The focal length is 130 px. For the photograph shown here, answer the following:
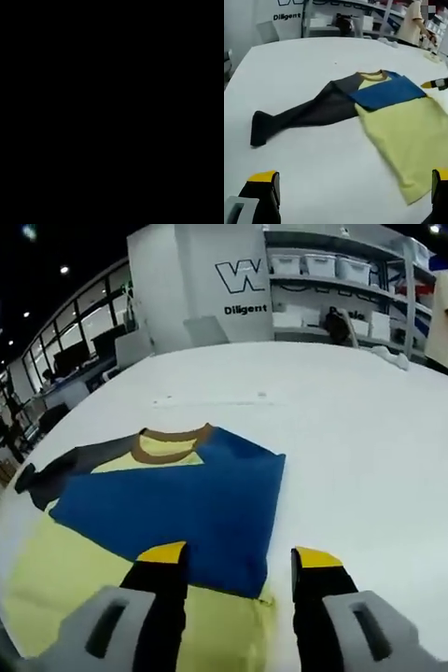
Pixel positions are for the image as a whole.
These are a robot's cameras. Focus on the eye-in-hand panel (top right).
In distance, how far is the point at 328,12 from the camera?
2105 millimetres

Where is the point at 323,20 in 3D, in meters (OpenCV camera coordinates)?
(-0.263, -1.468, 1.738)

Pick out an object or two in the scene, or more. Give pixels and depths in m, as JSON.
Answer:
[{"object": "yellow shirt", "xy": [415, 136], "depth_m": 0.274}, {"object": "white table", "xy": [310, 188], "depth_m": 0.185}, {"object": "brown collar", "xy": [371, 77], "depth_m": 0.464}]

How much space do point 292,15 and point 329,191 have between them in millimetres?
2721

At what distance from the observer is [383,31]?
2188 mm

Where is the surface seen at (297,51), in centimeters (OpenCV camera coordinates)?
(-22.3, -33.2, 65.0)

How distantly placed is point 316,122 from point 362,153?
0.12 m

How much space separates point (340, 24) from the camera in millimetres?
1930

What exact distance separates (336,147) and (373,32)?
259.5 cm

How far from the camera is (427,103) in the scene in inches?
15.27

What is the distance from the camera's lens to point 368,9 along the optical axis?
229.7 cm

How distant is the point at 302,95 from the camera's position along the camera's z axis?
36.0cm

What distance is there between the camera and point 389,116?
12.57 inches

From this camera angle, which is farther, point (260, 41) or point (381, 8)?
point (381, 8)

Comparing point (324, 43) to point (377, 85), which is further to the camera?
point (324, 43)

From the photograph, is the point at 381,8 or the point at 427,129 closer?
the point at 427,129

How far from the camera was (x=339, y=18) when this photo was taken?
1.94 metres

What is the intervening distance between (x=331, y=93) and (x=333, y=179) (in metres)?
0.23
